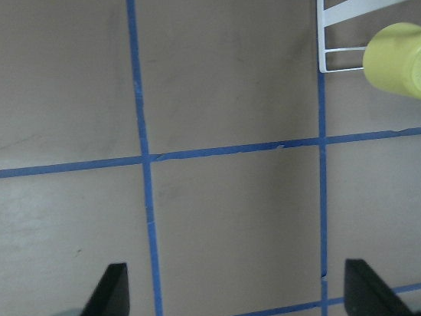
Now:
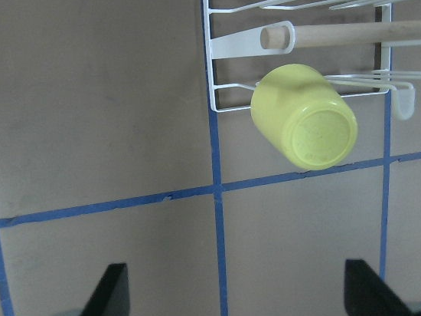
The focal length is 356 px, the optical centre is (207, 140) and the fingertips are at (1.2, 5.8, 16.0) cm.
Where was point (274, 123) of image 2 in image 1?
[393, 62]
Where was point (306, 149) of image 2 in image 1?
out of view
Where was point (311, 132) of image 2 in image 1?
out of view
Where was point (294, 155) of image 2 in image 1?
[413, 85]
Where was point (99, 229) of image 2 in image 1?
[224, 169]
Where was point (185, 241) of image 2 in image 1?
[293, 186]
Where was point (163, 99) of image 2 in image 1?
[281, 62]
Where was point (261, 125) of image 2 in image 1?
[376, 70]
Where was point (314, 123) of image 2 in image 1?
out of view
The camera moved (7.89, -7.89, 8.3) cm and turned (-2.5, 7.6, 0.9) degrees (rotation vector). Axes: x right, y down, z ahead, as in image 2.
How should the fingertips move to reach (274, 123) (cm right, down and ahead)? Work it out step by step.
Match in image 1: (393, 62)
Lens distortion: small
Without the rotation = (393, 62) rotated by (2.5, -7.6, -0.9) degrees = (337, 48)
Shift in y = 48 - 123 = -75 px
Pixels from centre = 48 - 140 = -92 px
Depth = (focal length * move down - pixels from centre * move ahead) / shift = (356 * (-7.89) - (-92) * 8.3) / (-75) = (-2808.84 - (-763.6)) / (-75) = -2045.24 / (-75) = 27.3 cm
Right of the camera = (x - centre x) * depth / focal length = (274 - 207) * 27.3 / 356 = 5.1 cm
Down from the camera = (y - centre y) * depth / focal length = (123 - 140) * 27.3 / 356 = -1.3 cm
From the fingertips = (right, down, depth) - fingertips = (5.1, -1.3, 27.3) - (1.2, 5.8, 16.0) = (3.9, -7.1, 11.3) cm
Is that point where the fingertips would close? no
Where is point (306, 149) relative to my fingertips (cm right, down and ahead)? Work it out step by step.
Match in image 1: out of view, so can't triangulate
Depth by eye ~ 26.2 cm
Right of the camera = (x - centre x) * depth / focal length = (306 - 207) * 26.2 / 356 = 7.3 cm
Down from the camera = (y - centre y) * depth / focal length = (149 - 140) * 26.2 / 356 = 0.7 cm
From the fingertips = (right, down, depth) - fingertips = (7.3, 0.7, 26.2) - (1.2, 5.8, 16.0) = (6.1, -5.1, 10.2) cm
Is that point where the fingertips would close? no
